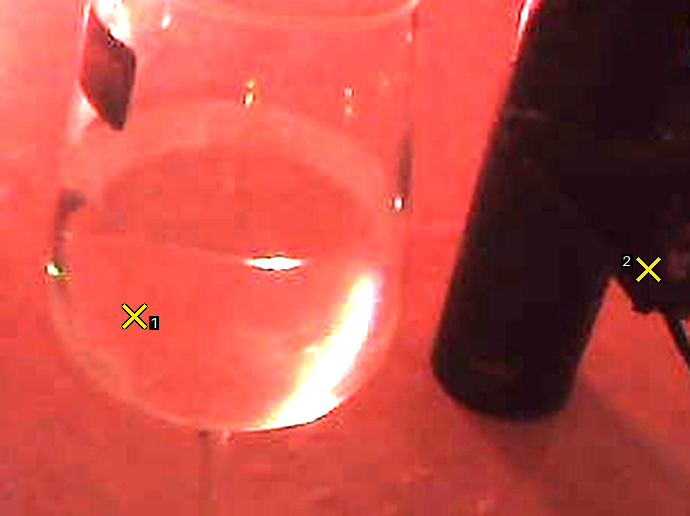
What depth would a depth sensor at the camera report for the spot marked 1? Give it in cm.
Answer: 20.8 centimetres
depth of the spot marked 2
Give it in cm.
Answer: 34.3 centimetres
